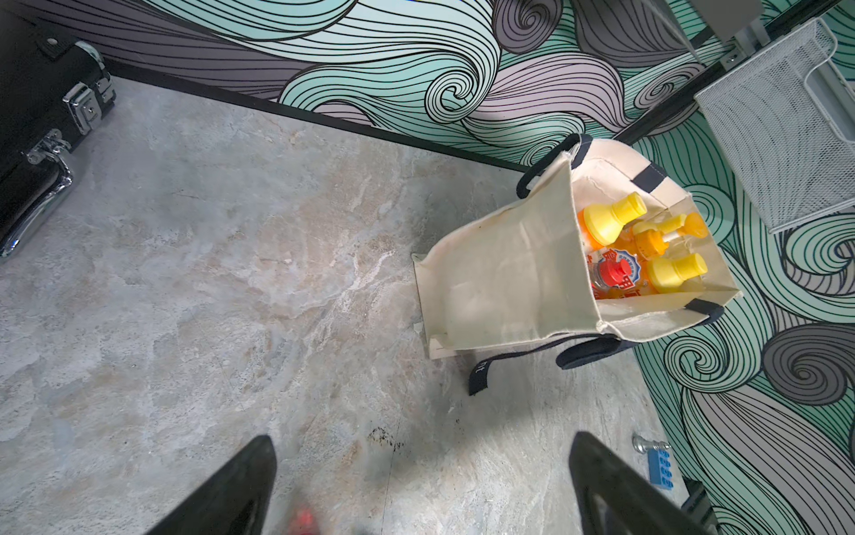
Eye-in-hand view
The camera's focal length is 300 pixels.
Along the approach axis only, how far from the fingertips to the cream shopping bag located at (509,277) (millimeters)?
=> 207
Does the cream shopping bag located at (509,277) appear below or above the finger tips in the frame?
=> above
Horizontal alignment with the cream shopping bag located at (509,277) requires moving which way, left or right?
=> right
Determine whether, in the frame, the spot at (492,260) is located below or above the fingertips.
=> above
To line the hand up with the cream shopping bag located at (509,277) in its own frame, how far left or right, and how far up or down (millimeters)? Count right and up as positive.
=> (89, -54)
